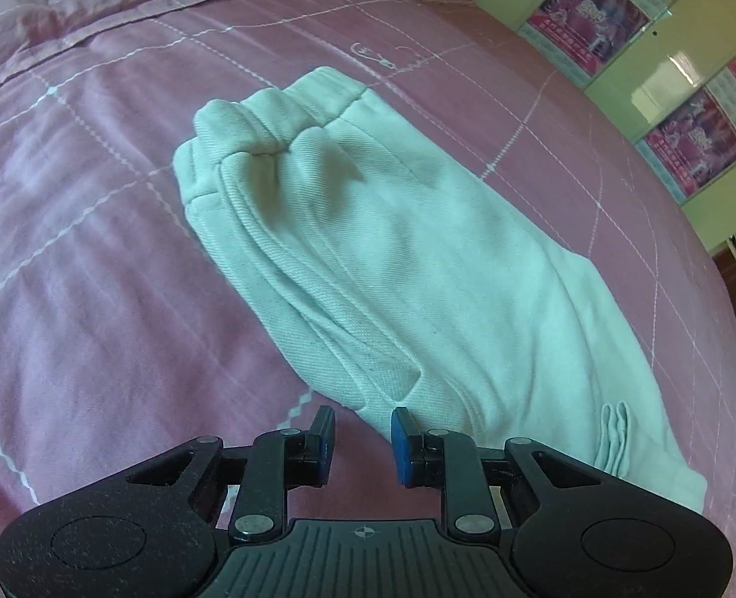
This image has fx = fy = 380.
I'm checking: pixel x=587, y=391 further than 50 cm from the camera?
no
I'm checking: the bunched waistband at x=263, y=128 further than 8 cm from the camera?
yes
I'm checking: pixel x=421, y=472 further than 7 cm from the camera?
yes
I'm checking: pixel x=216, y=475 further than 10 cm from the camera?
no
